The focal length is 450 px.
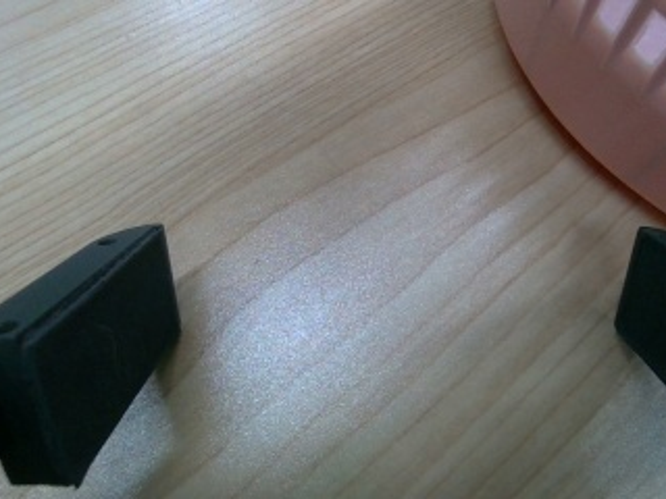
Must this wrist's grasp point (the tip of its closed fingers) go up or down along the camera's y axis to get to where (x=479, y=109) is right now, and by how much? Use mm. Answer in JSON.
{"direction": "up", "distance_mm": 40}

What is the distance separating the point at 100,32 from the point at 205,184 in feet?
0.21

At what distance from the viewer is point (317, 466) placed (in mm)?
90

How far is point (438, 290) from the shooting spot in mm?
102

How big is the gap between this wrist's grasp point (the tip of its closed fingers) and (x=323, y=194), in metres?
0.03

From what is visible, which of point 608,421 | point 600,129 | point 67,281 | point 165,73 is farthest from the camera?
point 165,73

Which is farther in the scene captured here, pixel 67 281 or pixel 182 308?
pixel 182 308

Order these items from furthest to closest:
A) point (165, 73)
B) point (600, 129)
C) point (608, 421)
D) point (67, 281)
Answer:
point (165, 73)
point (600, 129)
point (608, 421)
point (67, 281)

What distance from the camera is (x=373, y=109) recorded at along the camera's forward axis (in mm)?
122

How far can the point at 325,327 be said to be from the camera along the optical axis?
0.329ft

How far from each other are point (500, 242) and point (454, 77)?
5.1 cm

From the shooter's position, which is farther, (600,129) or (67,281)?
(600,129)

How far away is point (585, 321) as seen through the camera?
3.82 inches

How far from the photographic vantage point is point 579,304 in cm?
9.8

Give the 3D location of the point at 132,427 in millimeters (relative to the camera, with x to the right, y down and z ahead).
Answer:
(-40, 36, 95)

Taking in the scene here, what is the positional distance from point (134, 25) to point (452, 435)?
0.14 meters

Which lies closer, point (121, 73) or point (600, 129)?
point (600, 129)

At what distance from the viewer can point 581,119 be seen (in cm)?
11.3

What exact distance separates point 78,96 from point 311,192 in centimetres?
7.1

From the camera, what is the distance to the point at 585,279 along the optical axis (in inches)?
3.95

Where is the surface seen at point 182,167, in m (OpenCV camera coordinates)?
(-0.038, -0.021, 0.118)

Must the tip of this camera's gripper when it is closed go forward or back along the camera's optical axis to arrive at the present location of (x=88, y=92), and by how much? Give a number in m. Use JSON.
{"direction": "forward", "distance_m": 0.019}

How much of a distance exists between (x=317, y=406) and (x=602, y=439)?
0.06 m

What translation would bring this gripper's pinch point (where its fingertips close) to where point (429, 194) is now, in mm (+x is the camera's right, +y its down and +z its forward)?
(5, -16, 1)

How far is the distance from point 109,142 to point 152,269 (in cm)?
5.7

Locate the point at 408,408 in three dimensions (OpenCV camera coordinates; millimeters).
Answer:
(16, 33, 93)

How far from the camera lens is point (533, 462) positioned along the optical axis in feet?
0.28
